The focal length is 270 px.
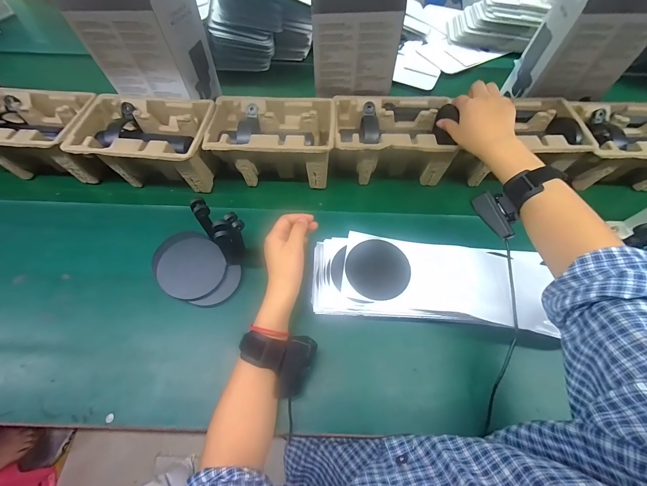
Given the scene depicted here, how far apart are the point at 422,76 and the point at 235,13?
483 mm

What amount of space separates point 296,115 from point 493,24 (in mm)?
643

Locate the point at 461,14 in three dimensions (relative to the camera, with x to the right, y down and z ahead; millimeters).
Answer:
(417, -688, 826)

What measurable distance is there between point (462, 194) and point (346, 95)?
0.309m

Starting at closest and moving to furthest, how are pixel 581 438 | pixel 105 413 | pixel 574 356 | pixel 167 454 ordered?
pixel 581 438, pixel 574 356, pixel 105 413, pixel 167 454

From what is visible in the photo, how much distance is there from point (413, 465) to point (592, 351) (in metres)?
0.207

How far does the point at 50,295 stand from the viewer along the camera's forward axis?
0.429 metres

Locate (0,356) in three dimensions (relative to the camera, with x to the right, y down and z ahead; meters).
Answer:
(-0.447, 0.157, 0.378)

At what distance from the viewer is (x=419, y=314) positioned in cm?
38.8

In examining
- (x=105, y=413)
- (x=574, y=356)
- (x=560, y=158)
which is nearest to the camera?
(x=574, y=356)

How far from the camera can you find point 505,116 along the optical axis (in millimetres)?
377

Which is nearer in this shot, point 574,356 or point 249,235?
point 574,356

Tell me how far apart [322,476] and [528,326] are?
394 mm

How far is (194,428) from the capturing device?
0.390 m

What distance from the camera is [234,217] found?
0.377 meters

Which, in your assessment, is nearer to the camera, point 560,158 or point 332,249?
point 332,249

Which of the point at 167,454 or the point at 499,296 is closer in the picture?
the point at 499,296

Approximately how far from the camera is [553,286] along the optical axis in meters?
0.299

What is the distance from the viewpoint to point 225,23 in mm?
641

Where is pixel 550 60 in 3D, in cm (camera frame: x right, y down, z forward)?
(42.5, -34.1, 51.3)

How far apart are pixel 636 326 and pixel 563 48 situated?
20.44 inches

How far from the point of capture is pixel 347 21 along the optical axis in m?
0.442

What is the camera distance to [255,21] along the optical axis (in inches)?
25.33
